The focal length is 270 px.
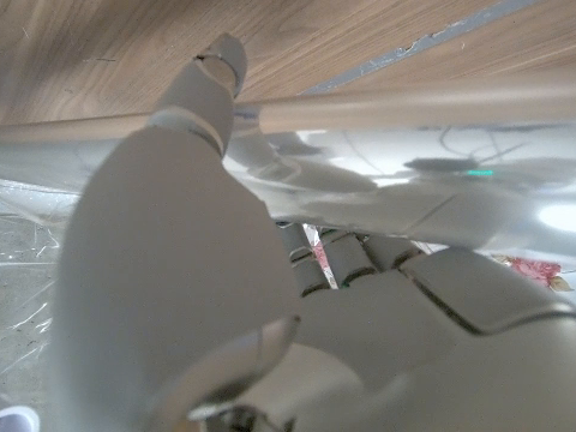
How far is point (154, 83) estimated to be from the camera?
0.33 metres

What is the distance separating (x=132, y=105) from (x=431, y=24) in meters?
0.38

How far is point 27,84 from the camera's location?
1.097 ft

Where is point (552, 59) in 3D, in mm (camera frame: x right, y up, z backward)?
(282, 153, -304)

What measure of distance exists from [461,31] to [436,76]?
0.207 feet

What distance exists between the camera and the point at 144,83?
1.096 feet

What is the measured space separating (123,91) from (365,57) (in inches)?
12.15

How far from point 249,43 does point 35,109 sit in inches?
14.25

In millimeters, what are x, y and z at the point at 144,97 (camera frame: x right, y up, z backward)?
(-199, 150, -365)

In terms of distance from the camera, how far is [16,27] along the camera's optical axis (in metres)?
0.25

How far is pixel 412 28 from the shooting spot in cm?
26.0

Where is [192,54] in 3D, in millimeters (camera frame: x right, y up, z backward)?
(-104, 160, -289)

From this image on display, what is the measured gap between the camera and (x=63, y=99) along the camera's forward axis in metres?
0.36

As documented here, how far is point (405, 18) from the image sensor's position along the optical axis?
0.823ft

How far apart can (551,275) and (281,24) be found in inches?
18.87

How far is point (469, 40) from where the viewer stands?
0.903ft

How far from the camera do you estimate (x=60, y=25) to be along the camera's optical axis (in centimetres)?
25.0
